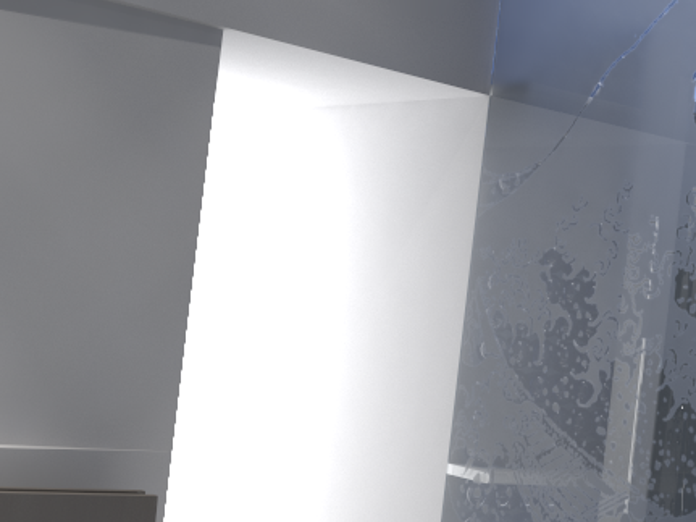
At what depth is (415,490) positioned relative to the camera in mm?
4362

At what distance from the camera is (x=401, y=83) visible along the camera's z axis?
426 centimetres

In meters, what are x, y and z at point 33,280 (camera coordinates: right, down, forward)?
(-0.76, 0.05, 3.41)

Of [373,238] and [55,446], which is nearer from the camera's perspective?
[55,446]

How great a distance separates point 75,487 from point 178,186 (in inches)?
31.4

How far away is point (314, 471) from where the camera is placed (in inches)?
187

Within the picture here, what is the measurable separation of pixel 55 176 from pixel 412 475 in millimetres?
1565

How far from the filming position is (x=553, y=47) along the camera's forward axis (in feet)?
13.4

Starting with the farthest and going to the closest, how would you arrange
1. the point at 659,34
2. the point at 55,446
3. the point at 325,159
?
1. the point at 325,159
2. the point at 659,34
3. the point at 55,446

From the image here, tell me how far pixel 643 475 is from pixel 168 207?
1.38 metres

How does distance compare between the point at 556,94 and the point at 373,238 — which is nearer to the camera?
the point at 556,94

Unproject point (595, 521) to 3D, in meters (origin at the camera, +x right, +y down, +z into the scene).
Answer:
(0.64, 0.68, 3.78)

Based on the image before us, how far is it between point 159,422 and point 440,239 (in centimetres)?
118

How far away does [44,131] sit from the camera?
11.2ft

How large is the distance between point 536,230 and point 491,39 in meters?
0.63

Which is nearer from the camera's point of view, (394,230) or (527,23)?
(527,23)

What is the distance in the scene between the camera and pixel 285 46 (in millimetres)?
3849

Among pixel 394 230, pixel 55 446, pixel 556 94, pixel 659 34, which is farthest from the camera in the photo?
pixel 394 230

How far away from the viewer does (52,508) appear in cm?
322

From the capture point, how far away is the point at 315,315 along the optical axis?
485 cm

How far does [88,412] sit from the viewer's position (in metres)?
3.52

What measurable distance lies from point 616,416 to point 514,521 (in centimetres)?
46

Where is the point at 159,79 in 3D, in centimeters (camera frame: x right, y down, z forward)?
(-48, -46, 360)
